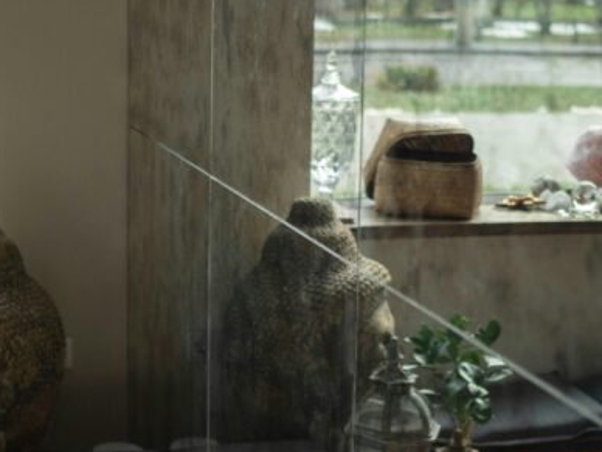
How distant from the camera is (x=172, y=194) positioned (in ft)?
11.4

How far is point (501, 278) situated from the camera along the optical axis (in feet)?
5.15

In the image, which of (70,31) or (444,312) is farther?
(70,31)

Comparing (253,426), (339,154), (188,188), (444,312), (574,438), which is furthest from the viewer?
(188,188)

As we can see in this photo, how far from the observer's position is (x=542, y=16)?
1438mm

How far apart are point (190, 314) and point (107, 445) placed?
0.85 m

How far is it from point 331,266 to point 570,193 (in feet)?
2.96

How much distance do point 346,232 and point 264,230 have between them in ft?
1.65

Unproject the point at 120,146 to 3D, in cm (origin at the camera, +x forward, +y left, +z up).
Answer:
(412, 48, 21)

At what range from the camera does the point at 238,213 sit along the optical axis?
9.23 ft

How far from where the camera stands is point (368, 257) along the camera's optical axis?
6.62ft

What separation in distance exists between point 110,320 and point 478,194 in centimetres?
272

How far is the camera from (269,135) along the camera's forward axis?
8.52 feet

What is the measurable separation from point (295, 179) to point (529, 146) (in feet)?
3.34

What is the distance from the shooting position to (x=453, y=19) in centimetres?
166

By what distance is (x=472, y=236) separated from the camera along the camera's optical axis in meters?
1.63

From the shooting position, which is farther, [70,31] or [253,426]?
[70,31]

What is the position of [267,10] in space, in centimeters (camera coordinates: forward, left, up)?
(258, 6, 35)

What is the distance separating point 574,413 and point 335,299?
80cm

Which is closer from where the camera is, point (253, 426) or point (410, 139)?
point (410, 139)

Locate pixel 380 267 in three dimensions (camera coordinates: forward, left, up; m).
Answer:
(1.97, -0.10, -0.05)

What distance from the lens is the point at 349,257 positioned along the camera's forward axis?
212 cm

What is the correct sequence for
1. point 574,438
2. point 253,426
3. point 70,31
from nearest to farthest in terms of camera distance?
point 574,438 → point 253,426 → point 70,31
